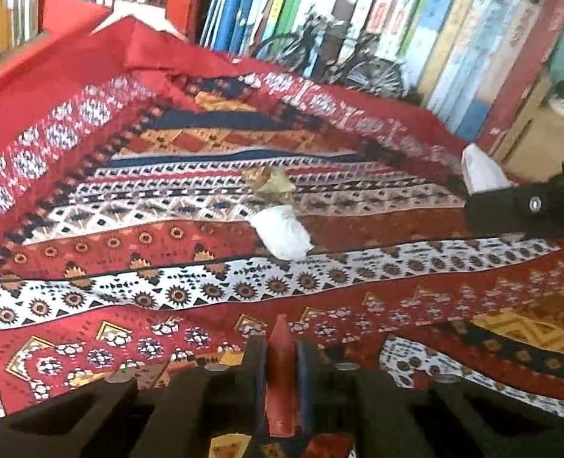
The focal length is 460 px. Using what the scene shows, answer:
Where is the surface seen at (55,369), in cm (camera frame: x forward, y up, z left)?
(23.6, -8.2, 13.4)

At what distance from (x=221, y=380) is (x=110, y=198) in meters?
0.259

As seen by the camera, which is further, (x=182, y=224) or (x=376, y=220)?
(x=376, y=220)

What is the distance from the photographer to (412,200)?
0.409 metres

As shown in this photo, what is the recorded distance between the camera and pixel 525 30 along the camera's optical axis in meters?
0.401

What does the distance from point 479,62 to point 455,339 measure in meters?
0.315

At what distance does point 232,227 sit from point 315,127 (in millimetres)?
167

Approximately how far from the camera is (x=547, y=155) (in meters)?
0.446

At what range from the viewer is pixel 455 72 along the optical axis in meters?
0.470

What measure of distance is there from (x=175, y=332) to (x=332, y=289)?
115mm

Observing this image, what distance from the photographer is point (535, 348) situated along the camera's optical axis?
12.80 inches

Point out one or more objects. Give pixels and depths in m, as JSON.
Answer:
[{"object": "white packet", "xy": [480, 167], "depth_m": 0.190}, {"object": "patterned cloth", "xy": [55, 241], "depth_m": 0.291}]

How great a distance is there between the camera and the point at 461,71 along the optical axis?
46.5cm

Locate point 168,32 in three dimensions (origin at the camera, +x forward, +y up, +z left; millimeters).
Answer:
(439, 207, 120)

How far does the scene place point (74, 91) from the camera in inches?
14.18

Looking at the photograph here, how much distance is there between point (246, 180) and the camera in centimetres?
37.6

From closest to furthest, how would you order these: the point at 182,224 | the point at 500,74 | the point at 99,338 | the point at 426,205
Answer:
the point at 99,338
the point at 182,224
the point at 426,205
the point at 500,74

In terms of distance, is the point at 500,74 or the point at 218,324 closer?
the point at 218,324
